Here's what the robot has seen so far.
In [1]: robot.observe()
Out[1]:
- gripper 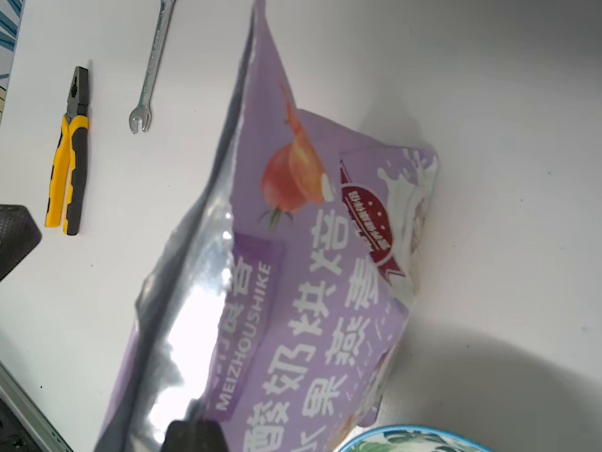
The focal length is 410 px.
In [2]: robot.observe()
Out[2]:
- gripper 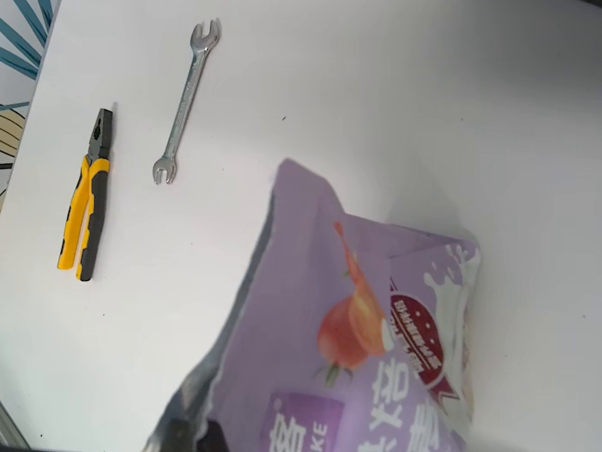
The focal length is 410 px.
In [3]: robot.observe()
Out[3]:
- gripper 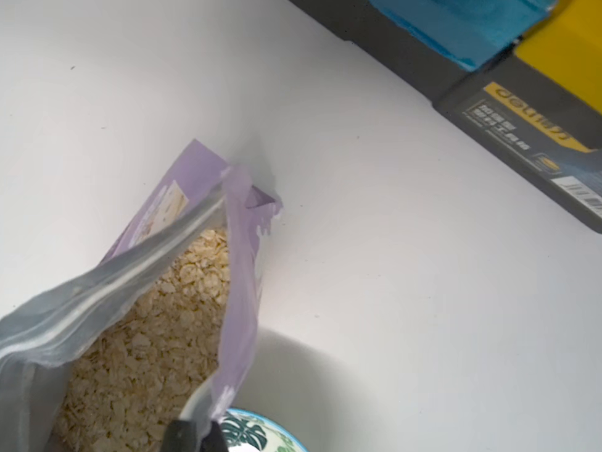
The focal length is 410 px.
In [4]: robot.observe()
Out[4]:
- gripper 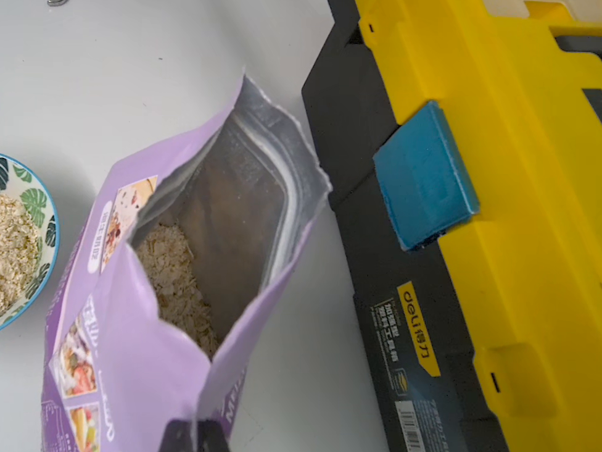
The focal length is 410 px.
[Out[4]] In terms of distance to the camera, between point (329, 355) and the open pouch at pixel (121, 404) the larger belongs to point (329, 355).
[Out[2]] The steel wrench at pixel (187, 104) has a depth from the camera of 377 mm.
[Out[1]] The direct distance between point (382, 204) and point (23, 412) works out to 490 mm.
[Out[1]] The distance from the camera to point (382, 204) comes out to 214 mm.
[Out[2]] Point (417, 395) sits 153 mm from the camera.
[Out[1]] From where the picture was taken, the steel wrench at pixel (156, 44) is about 376 mm away.
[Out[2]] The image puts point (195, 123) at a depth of 375 mm.
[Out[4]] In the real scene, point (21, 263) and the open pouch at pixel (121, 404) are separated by 204 mm, point to point.
